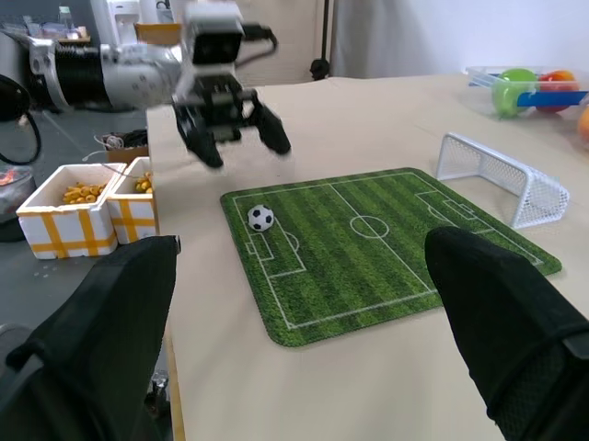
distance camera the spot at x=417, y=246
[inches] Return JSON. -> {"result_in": 11.5}
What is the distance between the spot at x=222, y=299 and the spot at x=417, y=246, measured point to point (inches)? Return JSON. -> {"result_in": 6.3}
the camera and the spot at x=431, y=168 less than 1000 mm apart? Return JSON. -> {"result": true}
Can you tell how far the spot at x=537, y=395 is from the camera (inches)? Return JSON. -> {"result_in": 2.4}
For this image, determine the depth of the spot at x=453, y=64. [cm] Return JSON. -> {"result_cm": 93.7}
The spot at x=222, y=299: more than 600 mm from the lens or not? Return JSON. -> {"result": false}
